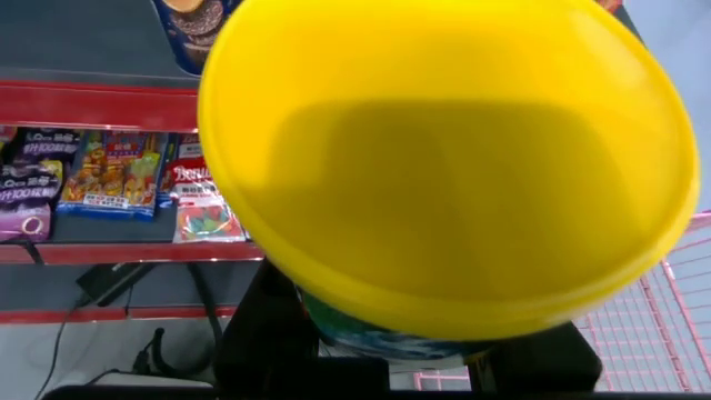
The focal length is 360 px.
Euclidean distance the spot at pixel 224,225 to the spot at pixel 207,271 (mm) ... 431
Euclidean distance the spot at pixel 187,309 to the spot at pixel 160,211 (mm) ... 445
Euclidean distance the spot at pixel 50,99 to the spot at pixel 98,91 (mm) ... 42
